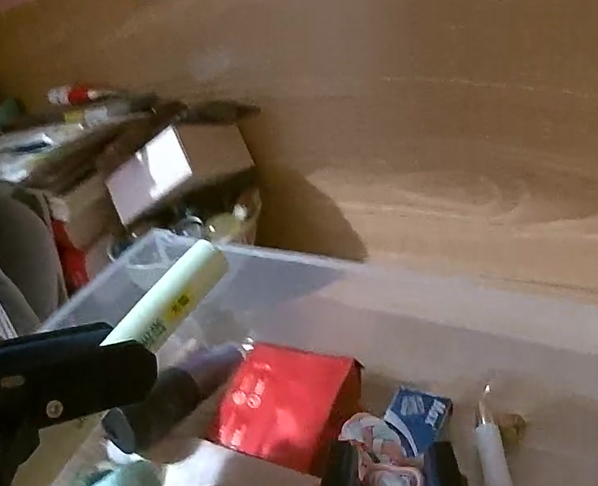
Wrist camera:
Could you tell me how far apart the red box at (283, 408) and the spot at (266, 441) really are (m)?
0.017 m.
depth of the white pen at (494, 454)
Answer in m.
0.186 m.
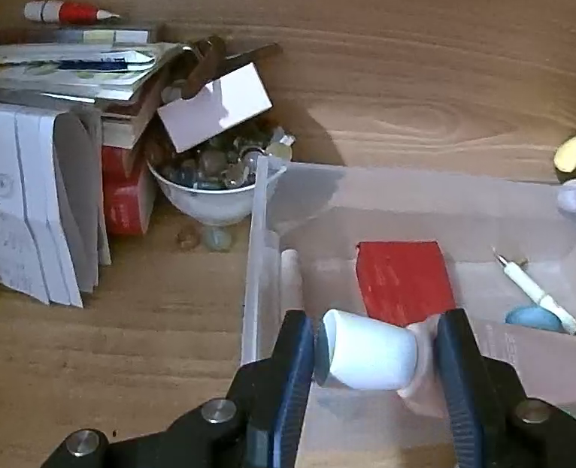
Could you tell me how far apart the desk at (2, 399) and the spot at (37, 234) really are (m)?
0.098 m.
depth of the desk at (2, 399)
Answer in m.
0.220 m.
